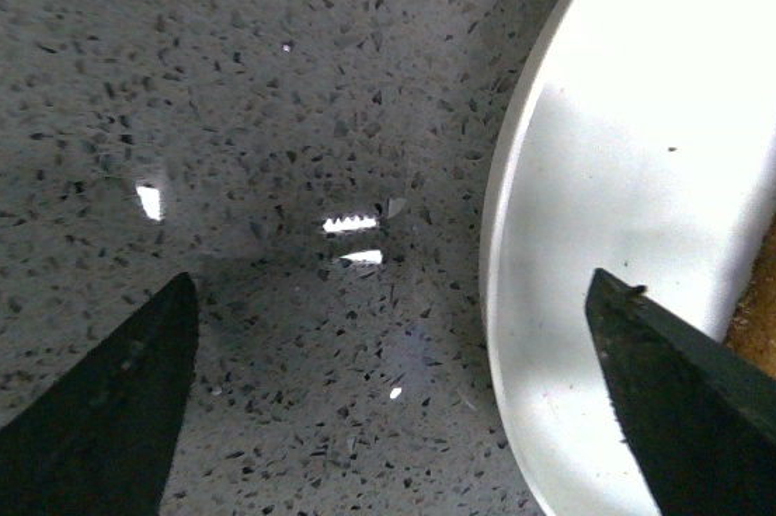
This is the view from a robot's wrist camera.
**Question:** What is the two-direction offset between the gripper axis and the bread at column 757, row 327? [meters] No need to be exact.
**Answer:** right by 0.08 meters; down by 0.02 meters

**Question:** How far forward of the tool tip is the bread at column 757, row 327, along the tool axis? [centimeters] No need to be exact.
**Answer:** about 1 centimeter

